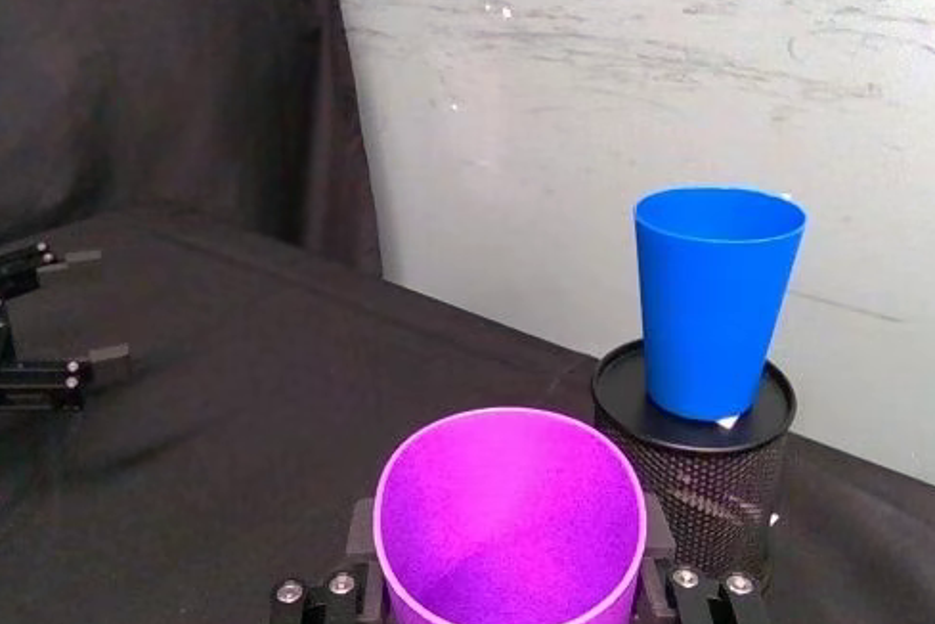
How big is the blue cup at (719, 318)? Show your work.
True span: about 9.5 cm
Edges: (719, 188), (719, 418)
Apparent span = 418 - 188 = 230 px
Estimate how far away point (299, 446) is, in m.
0.454
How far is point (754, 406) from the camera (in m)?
0.312
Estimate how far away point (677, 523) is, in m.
0.306
